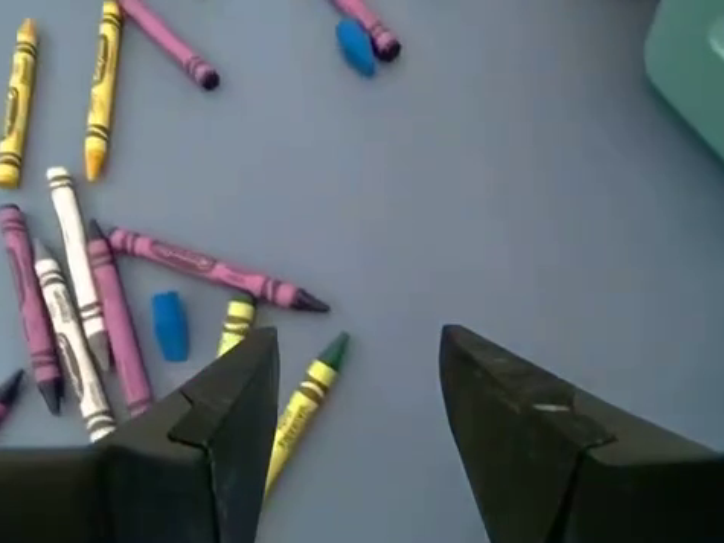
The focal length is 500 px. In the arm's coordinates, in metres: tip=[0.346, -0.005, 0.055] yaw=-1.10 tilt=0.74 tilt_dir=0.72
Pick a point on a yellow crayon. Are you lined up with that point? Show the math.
Yellow crayon: pixel (302, 400)
Going straight down, the gripper lands at: (384, 390)
Error right in the picture ≈ -0.027 m
Error up in the picture ≈ -0.002 m
Picture right, in the arm's axes = (cos(yaw), sin(yaw)) = (cos(-1.10), sin(-1.10)) = (0.454, -0.891)
Picture up, in the arm's axes = (-sin(yaw), cos(yaw)) = (0.891, 0.454)
Move = error right × picture right + error up × picture up = -0.027 × (0.454, -0.891) + (-0.002) × (0.891, 0.454) = (-0.014, 0.023) m
Goal = tip + move = (0.346, -0.005) + (-0.014, 0.023) = (0.332, 0.018) m
Length of the move = √((-0.014)² + 0.023²) = 0.027 m
Lined up (within 0.02 m)? 0.027 ≥ 0.02, so no
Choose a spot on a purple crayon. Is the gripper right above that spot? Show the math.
Purple crayon: pixel (214, 270)
Going straight down, the gripper lands at: (384, 390)
Error right in the picture ≈ -0.059 m
Error up in the picture ≈ 0.045 m
Picture right, in the arm's axes = (cos(yaw), sin(yaw)) = (cos(-1.10), sin(-1.10)) = (0.454, -0.891)
Picture up, in the arm's axes = (-sin(yaw), cos(yaw)) = (0.891, 0.454)
Move = error right × picture right + error up × picture up = -0.059 × (0.454, -0.891) + 0.045 × (0.891, 0.454) = (0.013, 0.073) m
Goal = tip + move = (0.346, -0.005) + (0.013, 0.073) = (0.359, 0.068) m
Length of the move = √(0.013² + 0.073²) = 0.074 m
Lined up (within 0.02 m)? 0.074 ≥ 0.02, so no
